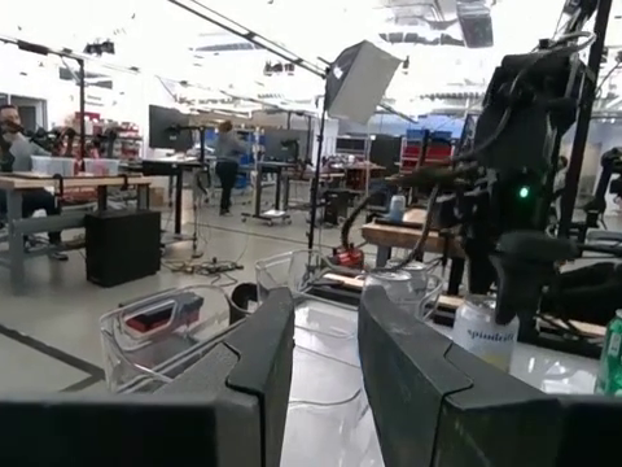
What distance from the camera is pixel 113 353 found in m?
0.379

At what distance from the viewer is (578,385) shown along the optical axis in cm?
55.6

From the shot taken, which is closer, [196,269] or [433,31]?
[196,269]

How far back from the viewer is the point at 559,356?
2.115ft

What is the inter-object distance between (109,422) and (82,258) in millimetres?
4531

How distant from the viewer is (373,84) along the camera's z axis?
2.434 meters

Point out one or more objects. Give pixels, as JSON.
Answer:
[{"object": "white can", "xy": [485, 349]}]

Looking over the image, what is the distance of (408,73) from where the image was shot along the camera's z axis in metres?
5.039

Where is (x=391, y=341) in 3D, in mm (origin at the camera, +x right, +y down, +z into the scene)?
(15, 20, 77)

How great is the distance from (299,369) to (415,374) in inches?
19.38

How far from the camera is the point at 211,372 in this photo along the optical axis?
6.3 cm

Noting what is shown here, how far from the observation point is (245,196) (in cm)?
598.3

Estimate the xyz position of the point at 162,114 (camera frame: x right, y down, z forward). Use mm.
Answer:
(-1377, -1098, 3829)

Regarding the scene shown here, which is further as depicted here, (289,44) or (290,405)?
(289,44)

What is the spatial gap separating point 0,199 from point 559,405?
398.7 centimetres

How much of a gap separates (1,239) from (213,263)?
176.4cm

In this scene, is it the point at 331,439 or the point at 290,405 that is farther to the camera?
the point at 290,405

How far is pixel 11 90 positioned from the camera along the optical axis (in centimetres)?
423.0
